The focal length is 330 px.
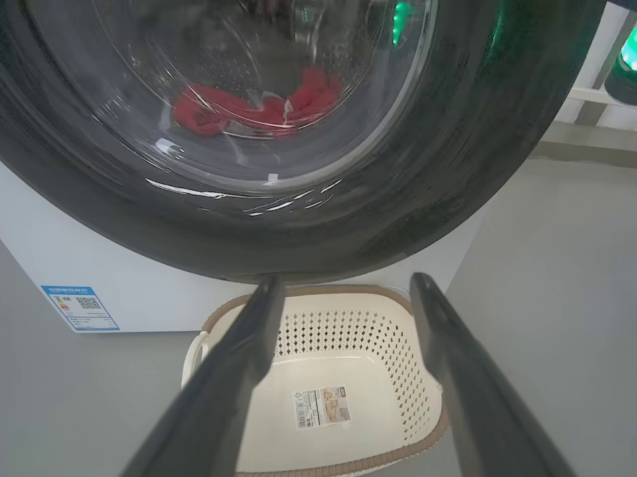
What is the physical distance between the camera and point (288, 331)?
49.6cm

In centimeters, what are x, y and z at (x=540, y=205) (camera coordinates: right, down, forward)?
(66.3, -9.9, 90.3)

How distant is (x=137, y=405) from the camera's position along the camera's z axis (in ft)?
1.57

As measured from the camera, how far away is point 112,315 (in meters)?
0.51

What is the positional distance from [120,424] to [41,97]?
42.1 centimetres

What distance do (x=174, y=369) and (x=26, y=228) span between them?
0.909 feet

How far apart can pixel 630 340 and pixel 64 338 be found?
1.03 metres

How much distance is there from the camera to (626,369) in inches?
20.62

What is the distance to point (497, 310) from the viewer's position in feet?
2.02

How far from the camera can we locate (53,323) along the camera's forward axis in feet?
1.88

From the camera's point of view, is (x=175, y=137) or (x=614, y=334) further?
(x=614, y=334)

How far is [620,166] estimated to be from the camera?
110.0 centimetres

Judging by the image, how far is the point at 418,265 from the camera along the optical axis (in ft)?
1.48

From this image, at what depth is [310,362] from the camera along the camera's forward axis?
0.52 meters

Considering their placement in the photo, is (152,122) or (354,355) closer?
(152,122)

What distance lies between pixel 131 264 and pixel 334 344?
1.035 ft

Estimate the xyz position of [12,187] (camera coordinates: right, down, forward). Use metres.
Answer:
(-0.320, -0.053, 0.347)

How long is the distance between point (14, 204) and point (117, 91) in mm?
176

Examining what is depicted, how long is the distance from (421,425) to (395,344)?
118 mm

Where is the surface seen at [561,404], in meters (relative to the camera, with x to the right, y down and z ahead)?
(0.388, 0.267, 0.479)

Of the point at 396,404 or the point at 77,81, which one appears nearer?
the point at 77,81
